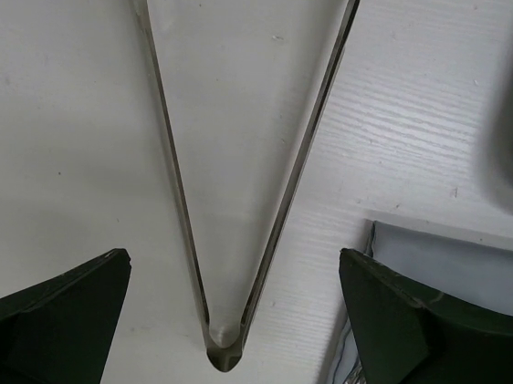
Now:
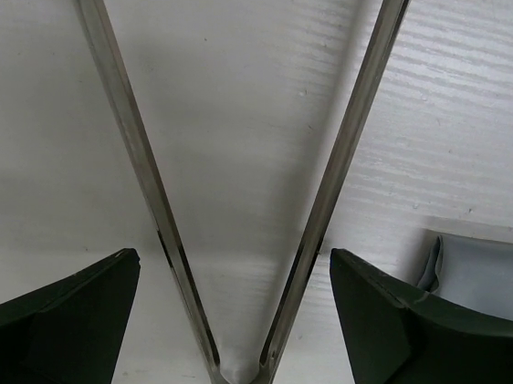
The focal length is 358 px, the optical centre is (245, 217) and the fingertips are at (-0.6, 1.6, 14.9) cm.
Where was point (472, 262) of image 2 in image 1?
[397, 241]
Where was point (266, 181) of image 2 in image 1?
[252, 176]
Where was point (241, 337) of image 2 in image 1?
[226, 303]
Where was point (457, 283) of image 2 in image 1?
[387, 257]
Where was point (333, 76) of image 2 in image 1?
[299, 106]
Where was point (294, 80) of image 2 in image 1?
[273, 108]
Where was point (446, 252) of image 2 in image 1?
[378, 233]
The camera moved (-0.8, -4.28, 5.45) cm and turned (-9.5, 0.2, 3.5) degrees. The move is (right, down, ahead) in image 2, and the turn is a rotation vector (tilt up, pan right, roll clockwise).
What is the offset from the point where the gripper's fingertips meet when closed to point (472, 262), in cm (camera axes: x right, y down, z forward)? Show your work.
Match in image 1: (397, 241)
Lens distortion: small
With the camera's turn undone = (397, 241) rotated by (9.5, -0.2, -3.5) degrees = (396, 172)
Disparity in y = 172 - 262 = -90 px
Pixels from centre = 172 - 217 = -45 px
Depth = (focal length · move down - pixels from centre · move ahead) / disparity = (358 · (-4.28) - (-45) · 5.45) / (-90) = (-1532.24 - (-245.25)) / (-90) = -1286.99 / (-90) = 14.3 cm
Right of the camera = (x - centre x) · depth / focal length = (472 - 245) · 14.3 / 358 = 9.1 cm
Down from the camera = (y - centre y) · depth / focal length = (262 - 217) · 14.3 / 358 = 1.8 cm
From the fingertips = (right, down, depth) - fingertips = (9.1, 1.8, 14.3) - (-0.6, 1.6, 14.9) = (9.7, 0.2, -0.6) cm
Would closing now pinch that exact spot? no
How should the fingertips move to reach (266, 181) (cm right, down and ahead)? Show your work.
Match in image 1: (252, 176)
Lens distortion: small
With the camera's turn undone = (252, 176) rotated by (9.5, -0.2, -3.5) degrees = (247, 114)
Disparity in y = 114 - 181 = -67 px
Pixels from centre = 114 - 217 = -103 px
Depth = (focal length · move down - pixels from centre · move ahead) / disparity = (358 · (-4.28) - (-103) · 5.45) / (-67) = (-1532.24 - (-561.35)) / (-67) = -970.89 / (-67) = 14.5 cm
Right of the camera = (x - centre x) · depth / focal length = (266 - 245) · 14.5 / 358 = 0.9 cm
Down from the camera = (y - centre y) · depth / focal length = (181 - 217) · 14.5 / 358 = -1.5 cm
From the fingertips = (right, down, depth) - fingertips = (0.9, -1.5, 14.5) - (-0.6, 1.6, 14.9) = (1.5, -3.1, -0.4) cm
Would closing now pinch that exact spot? no
